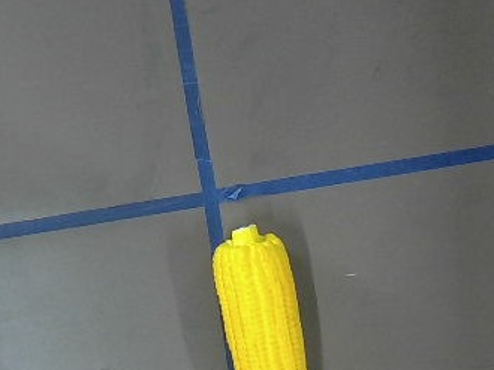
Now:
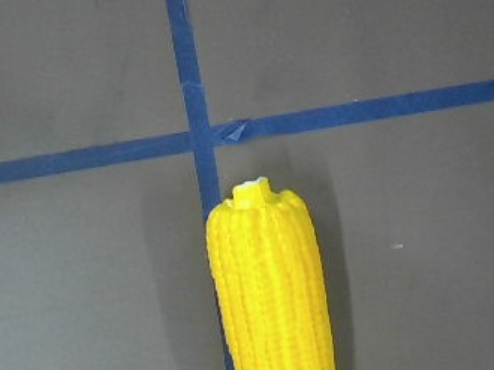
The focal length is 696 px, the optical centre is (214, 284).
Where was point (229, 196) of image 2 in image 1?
[229, 238]
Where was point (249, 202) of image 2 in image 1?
[242, 241]
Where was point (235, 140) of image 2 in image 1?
[234, 198]
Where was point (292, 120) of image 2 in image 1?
[274, 184]
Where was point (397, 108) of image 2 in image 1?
[349, 176]
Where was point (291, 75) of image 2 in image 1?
[273, 153]
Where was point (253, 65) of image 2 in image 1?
[247, 146]
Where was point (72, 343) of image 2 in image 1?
[114, 345]
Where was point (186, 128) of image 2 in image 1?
[199, 190]
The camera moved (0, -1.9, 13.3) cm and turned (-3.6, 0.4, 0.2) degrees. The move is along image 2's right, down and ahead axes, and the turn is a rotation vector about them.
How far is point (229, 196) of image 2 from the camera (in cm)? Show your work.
In image 1: (229, 238)
Lens distortion: small
Corrected for the turn = (229, 238) rotated by (3.6, -0.4, -0.2) degrees = (224, 194)
Shift in x = 224 − 229 = -5 px, too small to triangulate
Depth ≈ 34.4 cm
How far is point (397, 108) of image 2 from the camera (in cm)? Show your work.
In image 1: (349, 176)
Lens distortion: small
Corrected for the turn = (349, 176) rotated by (3.6, -0.4, -0.2) degrees = (345, 130)
Shift in x = 345 − 397 = -52 px
Pixels from centre = 345 − 214 = 131 px
Depth = (focal length × move right − pixels from centre × move ahead) / shift = (696 × 0 − 131 × 13.3) / (-52) = (0 − 1742.3) / (-52) = -1742.3 / (-52) = 33.5 cm
